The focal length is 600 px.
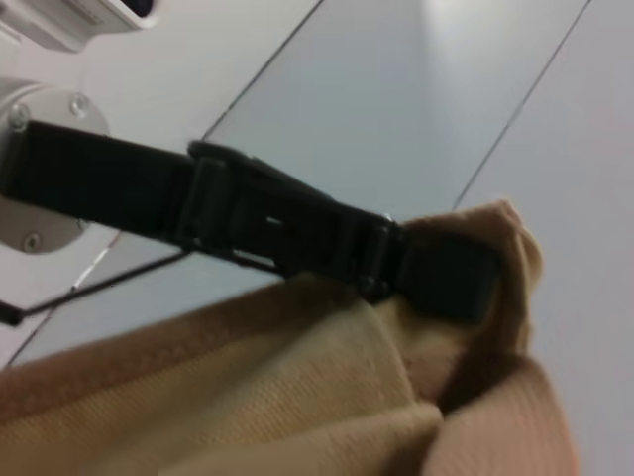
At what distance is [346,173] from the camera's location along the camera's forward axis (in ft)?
2.341

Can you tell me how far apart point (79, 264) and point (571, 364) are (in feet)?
1.891

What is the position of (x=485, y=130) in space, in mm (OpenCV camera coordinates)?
(179, -121, 666)

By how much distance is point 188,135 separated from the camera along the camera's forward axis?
2.801 ft

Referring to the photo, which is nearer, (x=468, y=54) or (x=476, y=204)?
(x=476, y=204)

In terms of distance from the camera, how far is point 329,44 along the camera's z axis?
2.892 feet

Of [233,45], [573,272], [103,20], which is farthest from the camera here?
[233,45]

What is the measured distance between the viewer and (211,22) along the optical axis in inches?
32.63

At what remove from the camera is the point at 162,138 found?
825mm

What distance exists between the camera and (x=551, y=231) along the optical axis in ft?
1.850

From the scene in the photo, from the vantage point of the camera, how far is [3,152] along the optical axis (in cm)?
17.5

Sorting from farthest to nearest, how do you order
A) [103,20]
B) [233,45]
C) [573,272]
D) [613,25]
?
[233,45]
[613,25]
[573,272]
[103,20]

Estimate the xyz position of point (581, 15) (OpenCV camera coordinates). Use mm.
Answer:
(302, -263, 712)

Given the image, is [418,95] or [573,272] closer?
[573,272]

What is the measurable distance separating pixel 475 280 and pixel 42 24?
216 mm

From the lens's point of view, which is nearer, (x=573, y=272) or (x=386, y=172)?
(x=573, y=272)

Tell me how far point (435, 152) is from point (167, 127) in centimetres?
37.6

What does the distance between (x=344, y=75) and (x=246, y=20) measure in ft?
0.566

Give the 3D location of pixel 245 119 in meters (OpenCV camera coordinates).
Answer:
(-0.112, -0.171, 0.856)

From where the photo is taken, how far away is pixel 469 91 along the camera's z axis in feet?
2.331

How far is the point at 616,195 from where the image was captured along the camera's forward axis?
1.834 feet

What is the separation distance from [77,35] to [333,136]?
514 mm

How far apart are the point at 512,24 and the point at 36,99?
0.686m
